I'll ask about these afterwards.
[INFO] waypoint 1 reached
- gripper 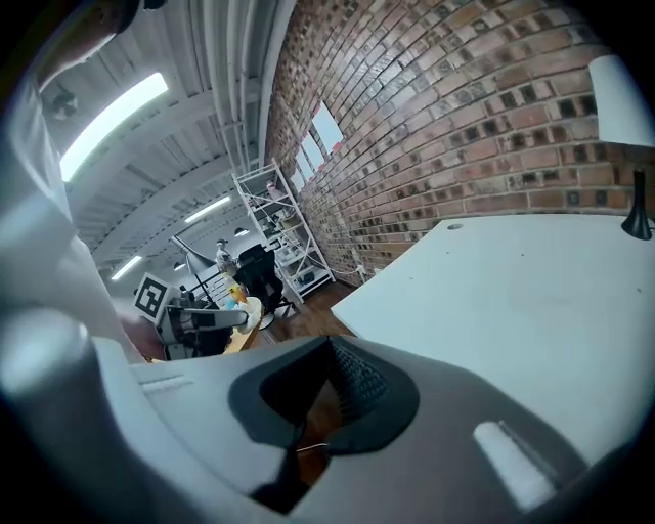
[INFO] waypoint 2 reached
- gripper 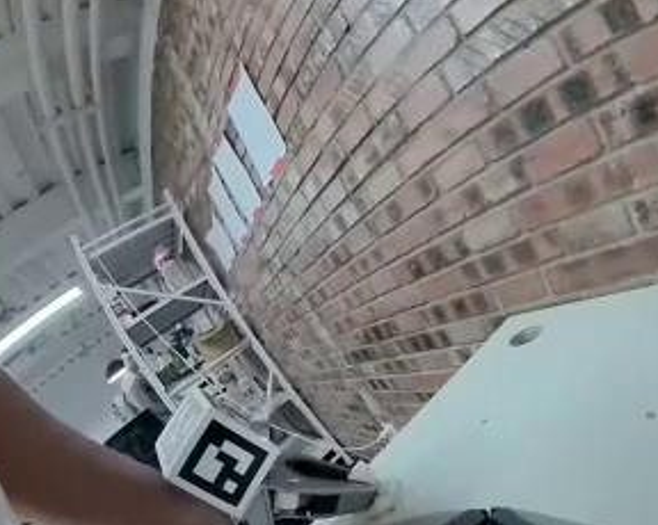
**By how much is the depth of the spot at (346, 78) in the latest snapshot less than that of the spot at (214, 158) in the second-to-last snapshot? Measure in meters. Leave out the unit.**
1.62

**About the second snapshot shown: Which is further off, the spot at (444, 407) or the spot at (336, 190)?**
spot at (336, 190)

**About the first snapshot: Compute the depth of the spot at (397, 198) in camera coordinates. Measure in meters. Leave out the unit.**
0.73

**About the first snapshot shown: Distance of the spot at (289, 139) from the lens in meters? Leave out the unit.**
1.32

